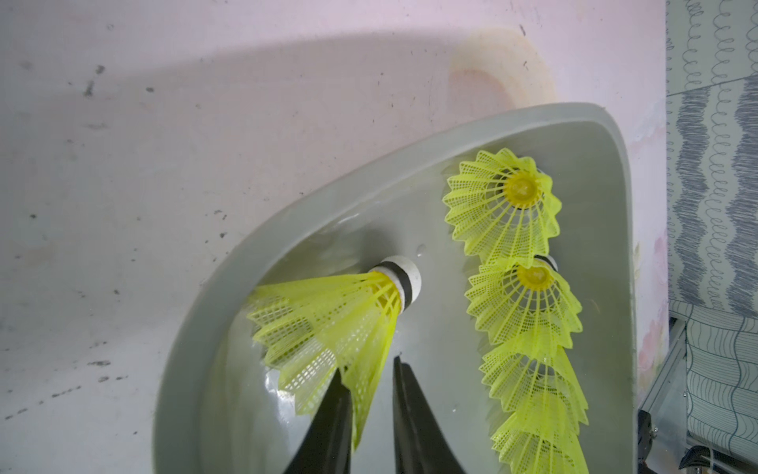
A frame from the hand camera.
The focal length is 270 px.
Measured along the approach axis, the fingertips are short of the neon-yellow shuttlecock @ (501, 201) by 113 millimetres.
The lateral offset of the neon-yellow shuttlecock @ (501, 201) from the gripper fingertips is 90 millimetres right.
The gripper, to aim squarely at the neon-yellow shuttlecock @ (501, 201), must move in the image up.
